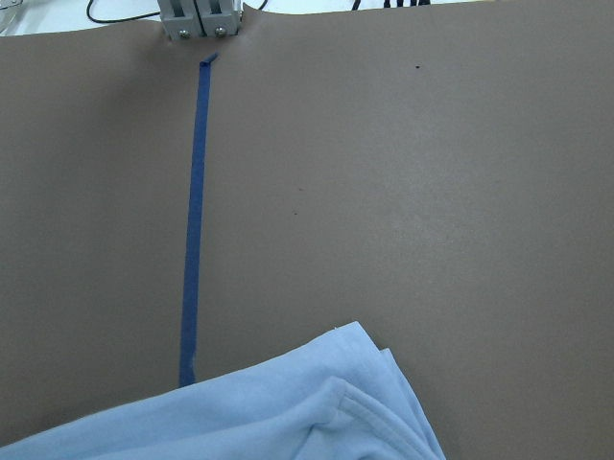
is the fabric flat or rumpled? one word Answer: Rumpled
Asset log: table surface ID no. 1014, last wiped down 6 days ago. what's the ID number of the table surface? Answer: No. 1014
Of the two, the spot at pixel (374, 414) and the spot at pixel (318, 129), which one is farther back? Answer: The spot at pixel (318, 129).
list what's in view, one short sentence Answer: A light blue cloth, a brown-grey tabletop with a dark blue strip of tape, a grey metal fixture at the far edge and some dark cables.
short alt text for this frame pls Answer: Light blue cloth on a taped tabletop
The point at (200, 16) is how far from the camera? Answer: 39 centimetres.
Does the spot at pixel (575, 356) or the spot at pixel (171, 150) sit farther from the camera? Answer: The spot at pixel (171, 150).
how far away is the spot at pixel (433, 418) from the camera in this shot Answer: 26 centimetres.
